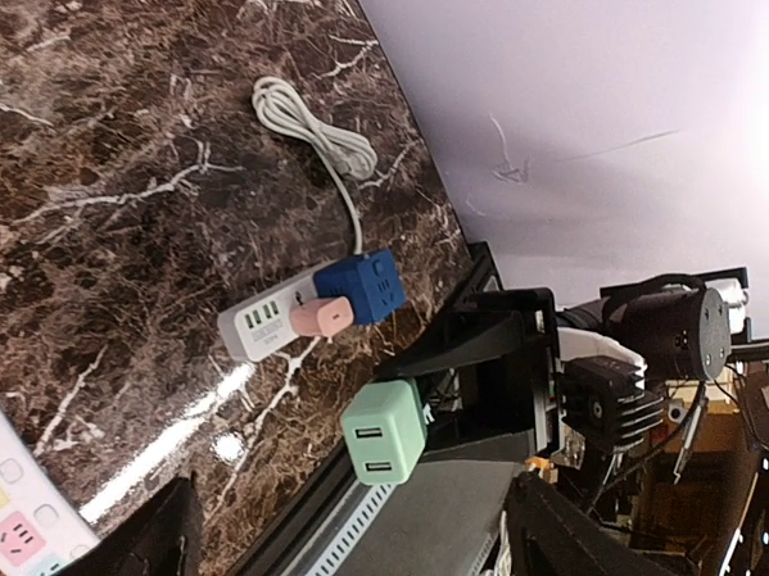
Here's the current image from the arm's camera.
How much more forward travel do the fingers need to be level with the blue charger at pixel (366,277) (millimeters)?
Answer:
307 mm along the approach axis.
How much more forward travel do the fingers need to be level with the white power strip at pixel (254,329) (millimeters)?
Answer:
268 mm along the approach axis.
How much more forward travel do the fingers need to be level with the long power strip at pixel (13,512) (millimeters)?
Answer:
60 mm along the approach axis.
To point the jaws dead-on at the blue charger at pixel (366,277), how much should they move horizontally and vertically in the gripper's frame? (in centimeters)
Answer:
The sideways and vertical offset from the gripper's axis to the blue charger at pixel (366,277) is 1.2 cm to the right and 8.5 cm down.
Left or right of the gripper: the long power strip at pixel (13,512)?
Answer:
I'm going with left.
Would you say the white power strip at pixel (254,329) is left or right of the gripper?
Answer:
The white power strip at pixel (254,329)? left.
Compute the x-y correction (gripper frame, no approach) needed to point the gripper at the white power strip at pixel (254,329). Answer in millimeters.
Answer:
The gripper should go 87 mm to the left and 117 mm down.
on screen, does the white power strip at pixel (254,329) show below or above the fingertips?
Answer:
In the picture, the white power strip at pixel (254,329) is above the fingertips.
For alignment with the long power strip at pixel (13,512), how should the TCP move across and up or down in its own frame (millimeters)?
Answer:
The sideways and vertical offset from the gripper's axis to the long power strip at pixel (13,512) is 233 mm to the left and 151 mm down.
